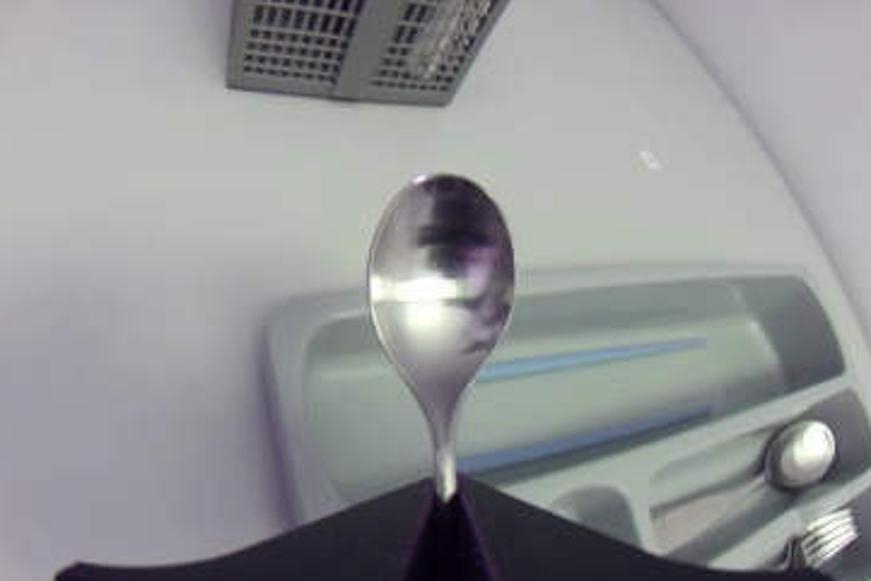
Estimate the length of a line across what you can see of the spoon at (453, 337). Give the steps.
Real span ~ 2.5 cm
Edges: (380, 337), (500, 337)
Span in pixels = 500 - 380 = 120 px
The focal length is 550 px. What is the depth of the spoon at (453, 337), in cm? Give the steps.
Depth = focal length * real span / span in pixels = 550 * 2.5 / 120 = 11.5 cm
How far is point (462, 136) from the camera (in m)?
0.325
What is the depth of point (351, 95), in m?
0.294
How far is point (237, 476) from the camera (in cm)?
18.9
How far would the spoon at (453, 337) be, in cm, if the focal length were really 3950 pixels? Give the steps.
Depth = focal length * real span / span in pixels = 3950 * 2.5 / 120 = 82.3 cm
